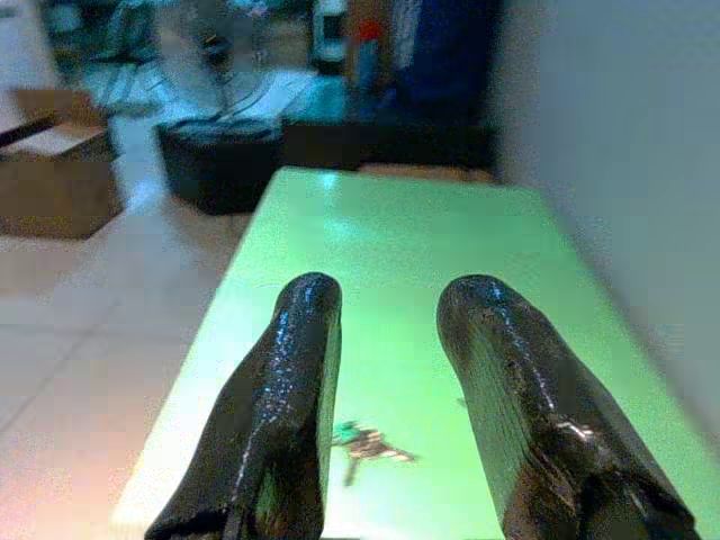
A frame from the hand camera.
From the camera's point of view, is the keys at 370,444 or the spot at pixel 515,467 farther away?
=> The keys at 370,444.
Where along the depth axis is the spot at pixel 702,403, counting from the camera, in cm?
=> 37.4 cm.
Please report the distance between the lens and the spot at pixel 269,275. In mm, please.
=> 519 mm.
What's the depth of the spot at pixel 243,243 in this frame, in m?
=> 0.571 m.
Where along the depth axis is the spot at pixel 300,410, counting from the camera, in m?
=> 0.060 m.
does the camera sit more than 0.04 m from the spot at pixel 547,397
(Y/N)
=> Y.
